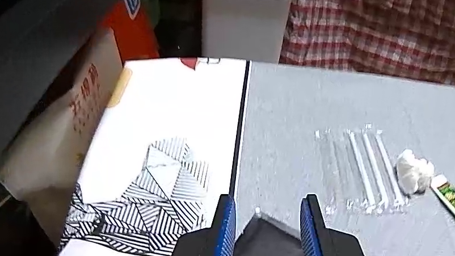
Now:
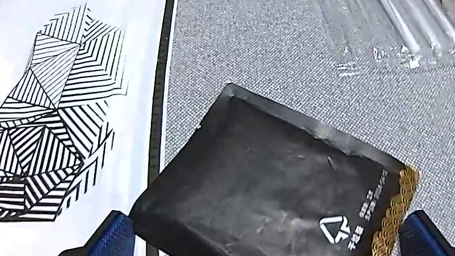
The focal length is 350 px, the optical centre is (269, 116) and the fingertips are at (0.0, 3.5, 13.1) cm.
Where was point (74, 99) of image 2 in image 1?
[180, 196]
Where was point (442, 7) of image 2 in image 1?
[396, 177]
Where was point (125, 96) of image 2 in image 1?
[211, 202]
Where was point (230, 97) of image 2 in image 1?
[258, 217]
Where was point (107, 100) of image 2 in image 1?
[201, 202]
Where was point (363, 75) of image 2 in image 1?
[339, 214]
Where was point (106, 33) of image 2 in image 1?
[198, 160]
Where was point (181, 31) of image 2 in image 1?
[243, 170]
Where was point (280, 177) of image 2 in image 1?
out of view
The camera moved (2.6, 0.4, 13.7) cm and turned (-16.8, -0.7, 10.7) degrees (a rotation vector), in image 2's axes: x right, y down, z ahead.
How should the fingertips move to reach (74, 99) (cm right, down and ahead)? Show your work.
In image 1: (180, 196)
Lens distortion: too large to triangulate
Estimated depth ≈ 14.0 cm
Right of the camera ≈ -8.8 cm
Down from the camera ≈ -0.8 cm
From the fingertips = (right, down, depth) - fingertips = (-8.8, -0.8, 14.0) - (0.0, 3.5, 13.1) = (-8.8, -4.3, 0.9) cm
Would closing now pinch that exact spot? no
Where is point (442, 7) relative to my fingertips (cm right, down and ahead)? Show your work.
In image 1: (396, 177)
Lens distortion: too large to triangulate
Estimated depth ≈ 18.0 cm
Right of the camera ≈ 10.1 cm
Down from the camera ≈ -6.4 cm
From the fingertips = (right, down, depth) - fingertips = (10.1, -6.4, 18.0) - (0.0, 3.5, 13.1) = (10.1, -9.9, 4.9) cm
Would closing now pinch that exact spot? no
